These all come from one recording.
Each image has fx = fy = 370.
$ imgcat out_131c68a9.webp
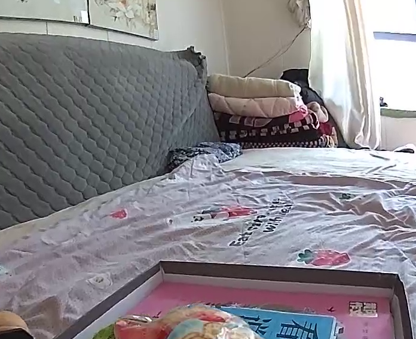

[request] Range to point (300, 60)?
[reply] about 2.74 m
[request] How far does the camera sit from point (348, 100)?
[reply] about 2.52 m
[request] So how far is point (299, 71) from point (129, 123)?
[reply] about 1.80 m
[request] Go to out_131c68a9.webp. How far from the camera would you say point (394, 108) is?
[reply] about 2.63 m
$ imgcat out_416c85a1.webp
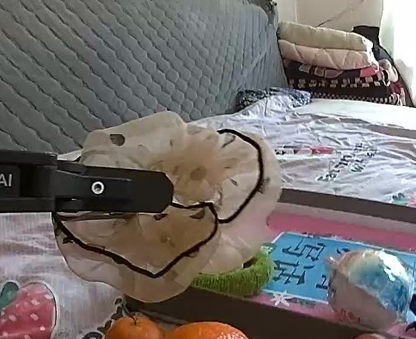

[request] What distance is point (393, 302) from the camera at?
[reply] about 0.17 m
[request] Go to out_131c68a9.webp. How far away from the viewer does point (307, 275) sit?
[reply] about 0.40 m
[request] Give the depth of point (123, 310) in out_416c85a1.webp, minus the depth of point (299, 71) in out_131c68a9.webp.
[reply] -2.49 m
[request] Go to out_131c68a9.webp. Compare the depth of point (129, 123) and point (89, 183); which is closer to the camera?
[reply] point (89, 183)
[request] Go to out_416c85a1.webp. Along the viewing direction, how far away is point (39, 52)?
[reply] about 0.79 m
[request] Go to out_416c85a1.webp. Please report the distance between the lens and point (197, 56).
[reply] about 1.30 m
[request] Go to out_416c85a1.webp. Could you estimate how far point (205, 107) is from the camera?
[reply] about 1.32 m
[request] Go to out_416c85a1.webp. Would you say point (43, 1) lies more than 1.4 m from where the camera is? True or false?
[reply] false
